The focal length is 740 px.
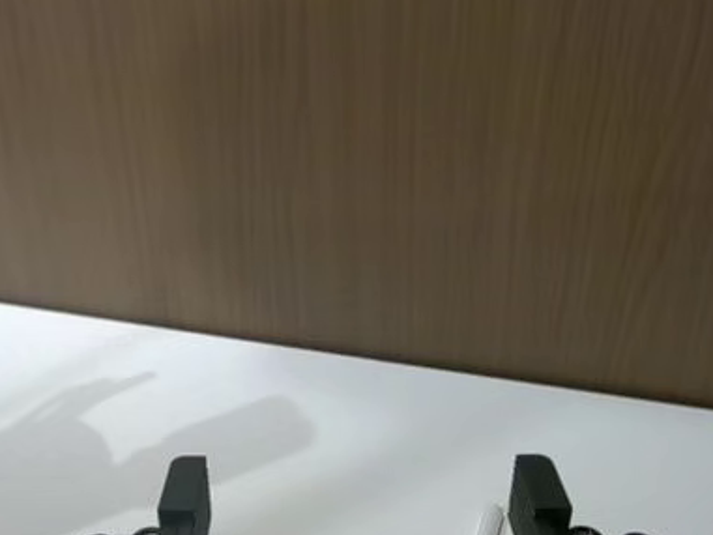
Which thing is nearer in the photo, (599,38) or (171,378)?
(599,38)

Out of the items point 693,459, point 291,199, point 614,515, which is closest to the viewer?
point 614,515

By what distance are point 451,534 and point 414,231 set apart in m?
0.169

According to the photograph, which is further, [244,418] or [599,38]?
[244,418]

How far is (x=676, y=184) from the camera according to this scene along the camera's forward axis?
0.367 meters

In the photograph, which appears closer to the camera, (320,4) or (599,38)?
(599,38)

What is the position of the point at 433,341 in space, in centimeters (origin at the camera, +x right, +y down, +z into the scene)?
(4.6, 4.5, 44.4)

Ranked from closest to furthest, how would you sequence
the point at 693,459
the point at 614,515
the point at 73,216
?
the point at 614,515
the point at 693,459
the point at 73,216

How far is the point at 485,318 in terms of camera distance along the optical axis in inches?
16.85

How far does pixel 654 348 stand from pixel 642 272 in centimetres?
4.6

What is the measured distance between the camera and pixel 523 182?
0.389m

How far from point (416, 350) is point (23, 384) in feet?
0.785

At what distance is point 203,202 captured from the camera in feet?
1.475

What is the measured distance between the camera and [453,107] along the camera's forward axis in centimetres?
38.3

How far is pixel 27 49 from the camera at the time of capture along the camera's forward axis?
440 mm

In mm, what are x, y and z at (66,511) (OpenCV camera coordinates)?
(-135, 114, 328)

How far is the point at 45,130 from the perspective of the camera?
0.460 m

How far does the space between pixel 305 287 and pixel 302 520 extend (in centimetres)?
16.4

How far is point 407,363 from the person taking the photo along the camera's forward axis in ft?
1.497

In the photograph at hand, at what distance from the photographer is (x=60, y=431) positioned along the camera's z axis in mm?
385

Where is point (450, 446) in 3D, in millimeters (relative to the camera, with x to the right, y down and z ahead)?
(48, 93, 378)

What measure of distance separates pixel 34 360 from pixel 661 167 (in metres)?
0.379

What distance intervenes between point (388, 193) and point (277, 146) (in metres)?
0.068
